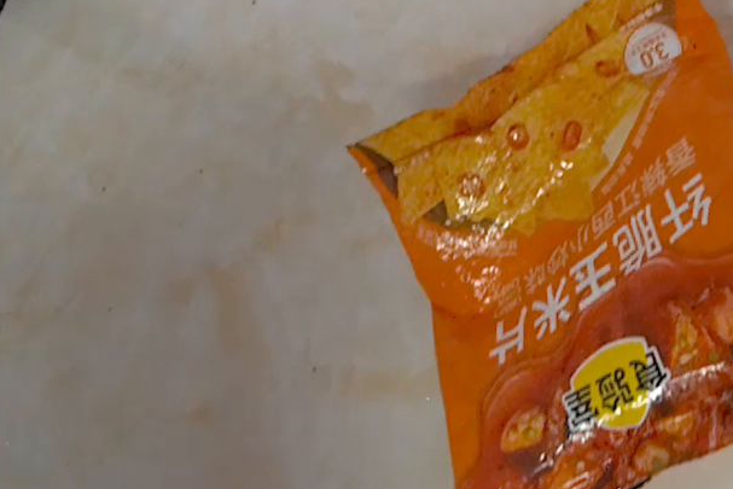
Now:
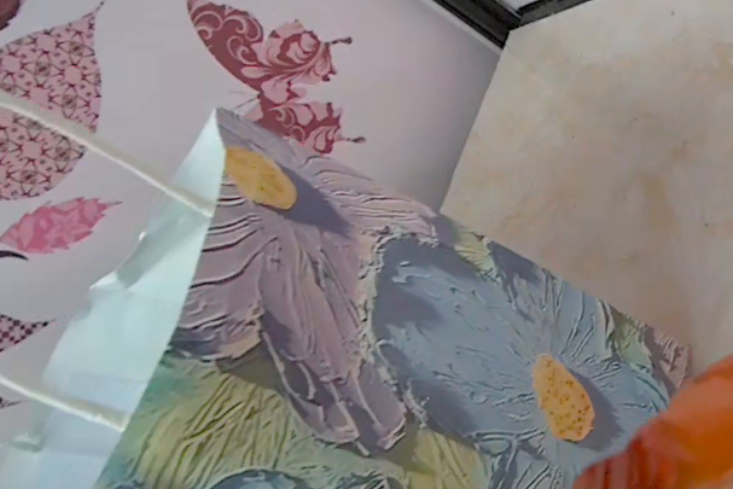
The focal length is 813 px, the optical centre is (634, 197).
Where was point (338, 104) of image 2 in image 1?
out of view
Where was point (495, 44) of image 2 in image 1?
out of view
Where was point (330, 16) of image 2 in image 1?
out of view
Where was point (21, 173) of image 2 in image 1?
out of view
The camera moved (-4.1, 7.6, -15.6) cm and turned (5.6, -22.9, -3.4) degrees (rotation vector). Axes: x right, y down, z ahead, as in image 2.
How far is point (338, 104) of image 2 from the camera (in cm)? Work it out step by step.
Match in image 1: out of view, so can't triangulate
Depth by eye: about 79.2 cm
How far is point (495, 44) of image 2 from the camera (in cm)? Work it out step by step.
Match in image 1: out of view, so can't triangulate
Depth by eye: about 89.7 cm
